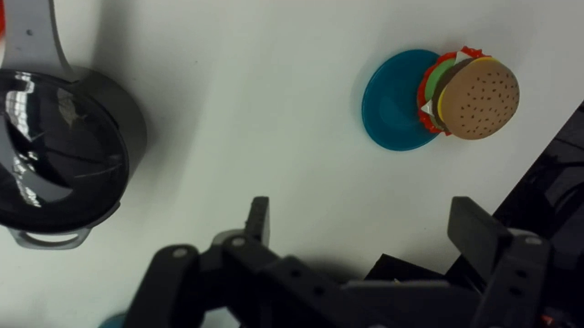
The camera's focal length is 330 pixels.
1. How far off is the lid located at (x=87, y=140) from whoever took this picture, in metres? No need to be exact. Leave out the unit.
0.21
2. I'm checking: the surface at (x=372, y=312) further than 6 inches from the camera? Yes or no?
no
